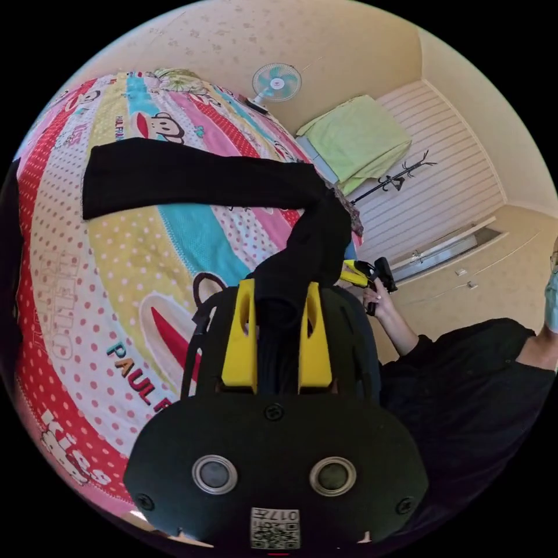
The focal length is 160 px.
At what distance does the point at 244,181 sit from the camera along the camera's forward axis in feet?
1.052

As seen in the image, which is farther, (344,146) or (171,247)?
(344,146)

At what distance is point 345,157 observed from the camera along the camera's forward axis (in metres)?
1.442

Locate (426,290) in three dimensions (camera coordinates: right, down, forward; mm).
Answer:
(1182, 41, 1024)

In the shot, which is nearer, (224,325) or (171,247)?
(224,325)

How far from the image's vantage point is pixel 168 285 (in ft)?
0.557

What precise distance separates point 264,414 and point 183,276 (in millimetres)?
194

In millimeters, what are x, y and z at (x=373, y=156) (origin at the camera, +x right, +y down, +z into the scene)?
(1031, -1447, 1324)

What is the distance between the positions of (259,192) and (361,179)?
1896 mm

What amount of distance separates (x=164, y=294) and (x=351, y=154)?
214.1cm

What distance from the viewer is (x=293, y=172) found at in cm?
51.4

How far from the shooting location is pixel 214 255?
23.5cm

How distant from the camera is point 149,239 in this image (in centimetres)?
16.7

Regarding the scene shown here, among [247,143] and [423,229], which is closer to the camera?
[247,143]

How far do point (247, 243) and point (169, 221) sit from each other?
142 mm

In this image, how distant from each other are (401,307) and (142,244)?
1490 millimetres

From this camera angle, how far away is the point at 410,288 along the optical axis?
1229mm

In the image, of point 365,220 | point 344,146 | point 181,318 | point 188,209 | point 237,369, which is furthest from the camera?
point 365,220

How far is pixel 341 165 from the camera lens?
1.502 meters

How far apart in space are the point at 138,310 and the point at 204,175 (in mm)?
253

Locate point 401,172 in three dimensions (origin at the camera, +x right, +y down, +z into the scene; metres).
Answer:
(1.443, -1.351, 1.376)

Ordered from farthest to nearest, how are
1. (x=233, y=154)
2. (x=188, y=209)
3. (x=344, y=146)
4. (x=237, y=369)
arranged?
(x=344, y=146)
(x=233, y=154)
(x=188, y=209)
(x=237, y=369)

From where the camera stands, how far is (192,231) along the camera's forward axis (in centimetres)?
21.9
